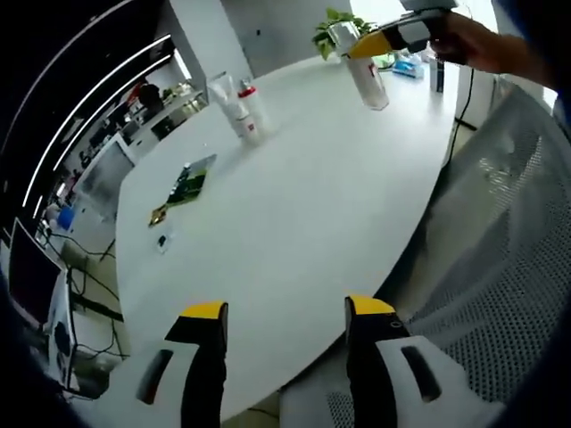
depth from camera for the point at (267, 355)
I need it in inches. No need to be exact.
It's 7 inches away.

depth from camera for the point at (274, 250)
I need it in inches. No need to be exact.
It's 10 inches away.

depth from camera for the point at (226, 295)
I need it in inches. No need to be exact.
It's 9 inches away.

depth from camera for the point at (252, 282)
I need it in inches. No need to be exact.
It's 9 inches away.

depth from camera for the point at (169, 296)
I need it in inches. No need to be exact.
It's 10 inches away.

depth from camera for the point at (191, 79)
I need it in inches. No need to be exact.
It's 86 inches away.

